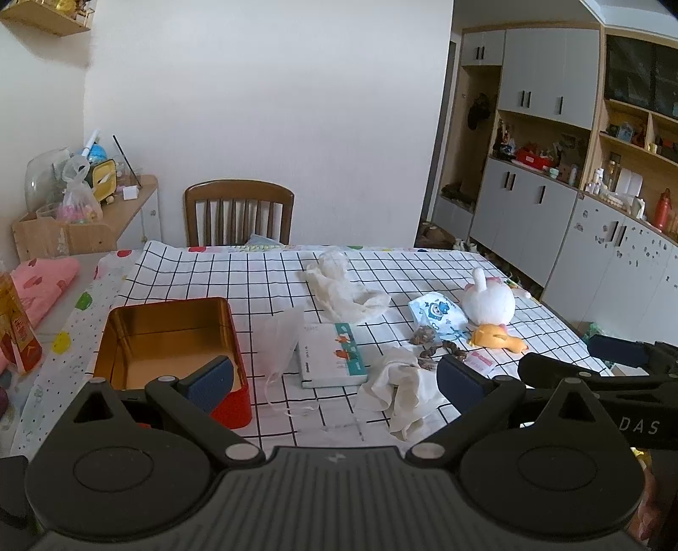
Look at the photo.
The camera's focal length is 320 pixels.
### Does the tissue box @ <330, 360> measure under 50 mm across? Answer yes or no.
No.

### From the white cloth @ <398, 385>, in which camera directions and by how much does the tissue box @ <330, 360> lie? Left/right, up/down, forward/back please. [mm]
86 mm left, then 26 mm up, then 33 mm forward.

